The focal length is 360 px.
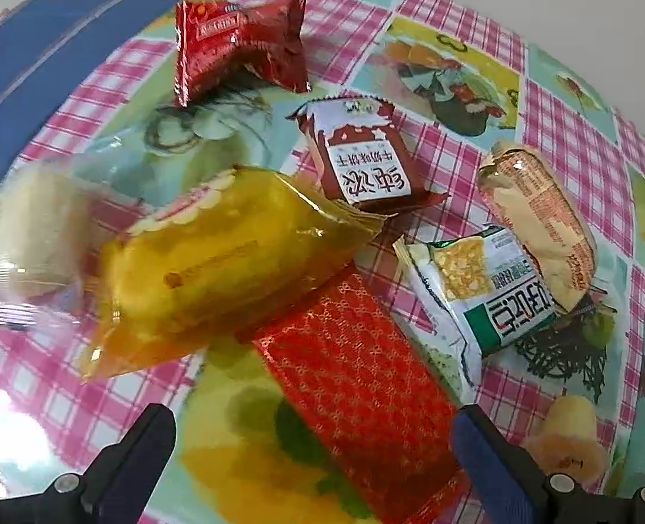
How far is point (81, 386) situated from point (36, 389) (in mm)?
27

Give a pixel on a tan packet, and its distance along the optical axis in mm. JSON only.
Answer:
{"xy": [541, 222], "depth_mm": 157}

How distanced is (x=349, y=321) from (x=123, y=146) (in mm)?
152

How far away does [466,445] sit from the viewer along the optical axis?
92 mm

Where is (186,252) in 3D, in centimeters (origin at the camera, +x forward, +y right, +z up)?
(10.5, -4.1, 0.4)

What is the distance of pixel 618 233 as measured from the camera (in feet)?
0.673

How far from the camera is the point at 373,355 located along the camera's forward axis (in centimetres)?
13.8

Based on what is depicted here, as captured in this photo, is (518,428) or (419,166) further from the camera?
(419,166)

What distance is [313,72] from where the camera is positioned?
20.7cm

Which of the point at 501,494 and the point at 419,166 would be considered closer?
the point at 501,494

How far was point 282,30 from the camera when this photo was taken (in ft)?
0.561

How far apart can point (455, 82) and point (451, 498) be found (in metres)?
0.252

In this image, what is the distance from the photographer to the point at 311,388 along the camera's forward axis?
13.0 cm

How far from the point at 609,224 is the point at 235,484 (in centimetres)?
28.9

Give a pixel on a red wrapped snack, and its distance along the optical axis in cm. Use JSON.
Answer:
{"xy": [238, 45], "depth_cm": 16.1}

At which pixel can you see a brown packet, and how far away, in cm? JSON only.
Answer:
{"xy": [361, 162], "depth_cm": 15.7}

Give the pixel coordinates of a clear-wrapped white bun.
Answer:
(24, 234)

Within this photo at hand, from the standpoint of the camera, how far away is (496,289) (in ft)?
0.467

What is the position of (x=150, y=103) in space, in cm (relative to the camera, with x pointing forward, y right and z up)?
(18.5, -10.1, 9.9)

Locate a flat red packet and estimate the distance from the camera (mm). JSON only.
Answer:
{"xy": [361, 399], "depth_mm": 132}

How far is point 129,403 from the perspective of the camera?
0.413 feet

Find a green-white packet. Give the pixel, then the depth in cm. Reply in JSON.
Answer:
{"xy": [484, 291], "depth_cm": 13.9}

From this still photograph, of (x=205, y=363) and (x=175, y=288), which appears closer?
(x=175, y=288)
